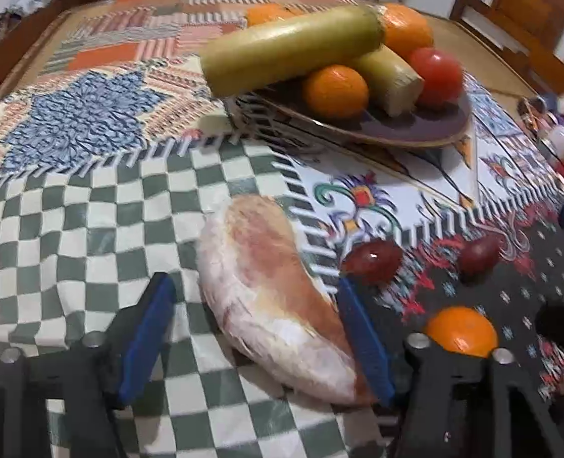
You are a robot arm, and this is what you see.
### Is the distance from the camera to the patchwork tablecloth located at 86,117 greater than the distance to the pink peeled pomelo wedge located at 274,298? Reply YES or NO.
YES.

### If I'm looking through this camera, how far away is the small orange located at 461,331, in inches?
The camera is 3.8 inches from the small orange located at 461,331.

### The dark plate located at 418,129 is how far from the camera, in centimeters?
The dark plate located at 418,129 sits about 18.6 centimeters away.

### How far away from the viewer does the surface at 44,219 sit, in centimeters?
Roughly 12.5 centimeters from the viewpoint.

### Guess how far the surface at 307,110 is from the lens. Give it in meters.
About 0.166 meters from the camera.

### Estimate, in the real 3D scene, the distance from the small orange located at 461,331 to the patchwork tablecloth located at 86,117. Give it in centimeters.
About 25.0 centimeters.

